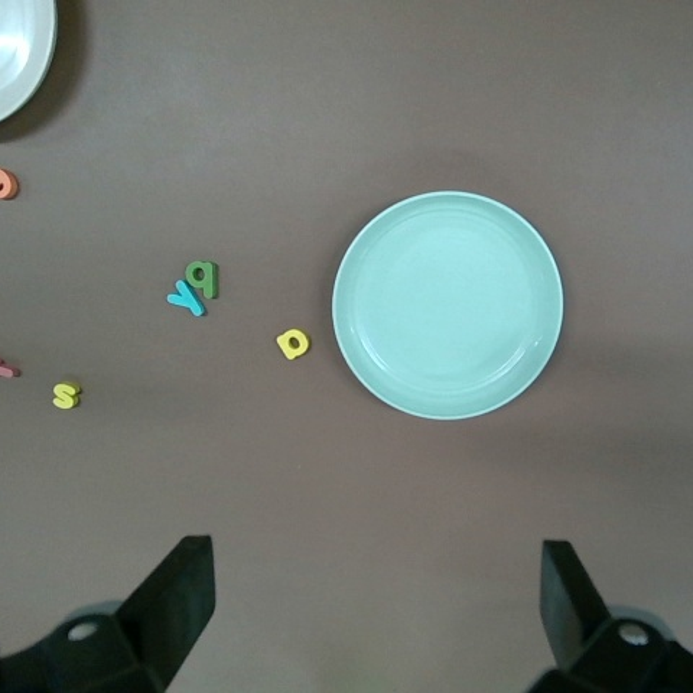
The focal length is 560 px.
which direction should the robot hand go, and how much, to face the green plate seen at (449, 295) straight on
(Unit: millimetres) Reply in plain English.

I'd say 41 mm right and 68 mm up.

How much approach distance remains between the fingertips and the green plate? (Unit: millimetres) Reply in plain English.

Approx. 344 mm.

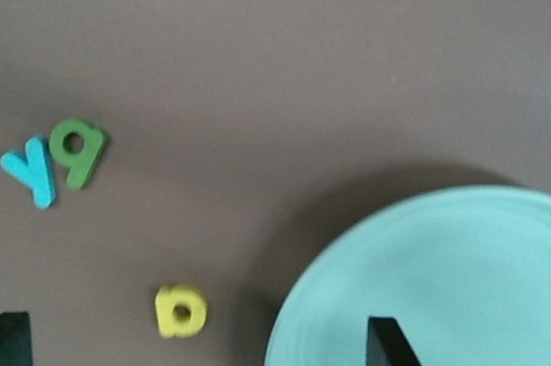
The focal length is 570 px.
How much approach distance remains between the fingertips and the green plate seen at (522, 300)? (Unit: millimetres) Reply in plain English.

Approx. 116 mm.

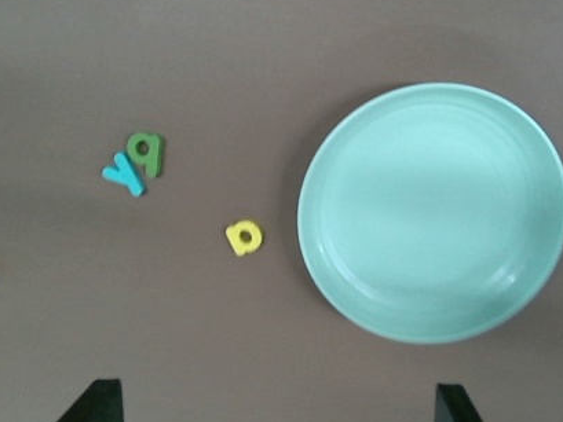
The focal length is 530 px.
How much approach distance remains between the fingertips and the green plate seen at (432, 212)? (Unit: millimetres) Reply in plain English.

Approx. 249 mm.

